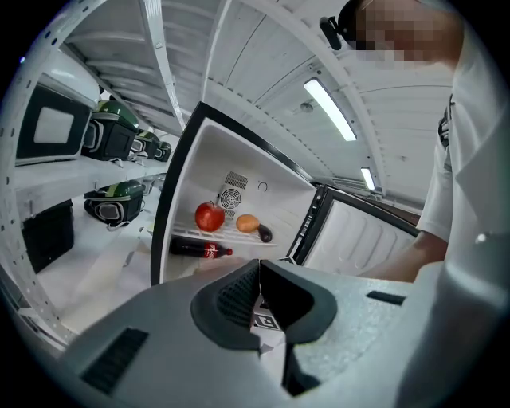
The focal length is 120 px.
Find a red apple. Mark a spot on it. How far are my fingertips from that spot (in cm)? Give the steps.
Where the fingertips would meet: pixel (265, 257), depth ≈ 11.0 cm
Red apple: pixel (209, 217), depth ≈ 29.3 cm
Ahead = object depth − fingertip depth = 29.3 − 11.0 = 18.3 cm
Right of the fingertips ≈ -12.7 cm
Down from the fingertips ≈ -1.6 cm
Total distance = √(ahead² + right² + down²) = √(18.3² + (-12.7)² + (-1.6)²) = 22.3 cm
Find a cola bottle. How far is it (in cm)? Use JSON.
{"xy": [194, 249], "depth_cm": 38.9}
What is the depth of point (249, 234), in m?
0.406
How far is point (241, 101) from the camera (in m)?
2.174
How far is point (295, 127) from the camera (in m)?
2.570
